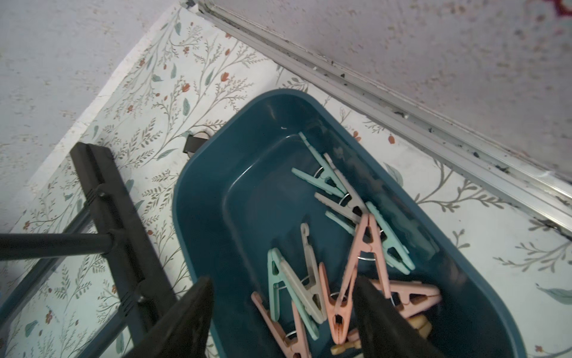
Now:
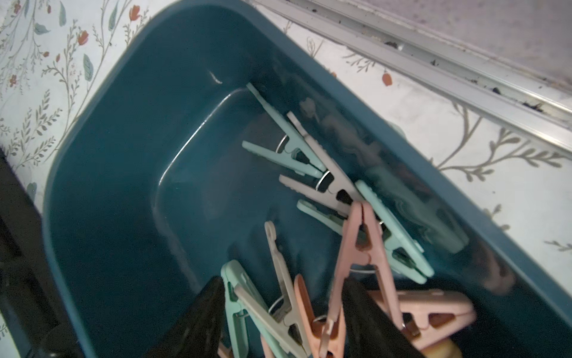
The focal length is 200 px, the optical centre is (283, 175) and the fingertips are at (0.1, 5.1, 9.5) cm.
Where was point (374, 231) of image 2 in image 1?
[375, 231]
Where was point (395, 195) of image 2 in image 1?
[391, 213]
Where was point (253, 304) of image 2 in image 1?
[289, 276]
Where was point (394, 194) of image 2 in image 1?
[391, 212]
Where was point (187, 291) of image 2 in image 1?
[241, 266]
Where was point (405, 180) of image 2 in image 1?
[398, 204]
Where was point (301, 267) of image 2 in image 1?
[324, 257]
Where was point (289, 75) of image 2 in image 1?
[327, 130]
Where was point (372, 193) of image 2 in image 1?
[376, 210]
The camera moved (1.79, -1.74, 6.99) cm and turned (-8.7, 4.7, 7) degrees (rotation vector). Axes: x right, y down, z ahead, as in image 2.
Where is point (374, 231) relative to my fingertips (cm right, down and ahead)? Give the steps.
Match in image 1: (375, 231)
Lens distortion: small
With the camera's turn undone = (375, 231) rotated by (8.7, -4.7, -7) degrees = (358, 188)
Parallax in y = 188 - 231 = -43 px
Pixels from centre = 188 - 175 = 13 px
Depth = (focal length * move down - pixels from centre * move ahead) / parallax = (200 * (-1.74) - 13 * 6.99) / (-43) = (-348 - 90.87) / (-43) = -438.87 / (-43) = 10.2 cm
Right of the camera: about 4.6 cm
Down from the camera: about 2.6 cm
From the fingertips = (right, down, depth) - fingertips = (4.6, 2.6, 10.2) - (0.1, 5.1, 9.5) = (4.5, -2.5, 0.7) cm
Would the fingertips close on that exact spot? no
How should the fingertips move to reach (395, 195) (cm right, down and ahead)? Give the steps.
Match in image 1: (391, 213)
Lens distortion: small, but non-square pixels can throw off triangulation
Estimated depth: about 10.1 cm
Right of the camera = (x - centre x) * depth / focal length = (395 - 283) * 10.1 / 200 = 5.7 cm
Down from the camera = (y - centre y) * depth / focal length = (195 - 175) * 10.1 / 200 = 1.0 cm
From the fingertips = (right, down, depth) - fingertips = (5.7, 1.0, 10.1) - (0.1, 5.1, 9.5) = (5.6, -4.1, 0.6) cm
Would the fingertips close on that exact spot? no
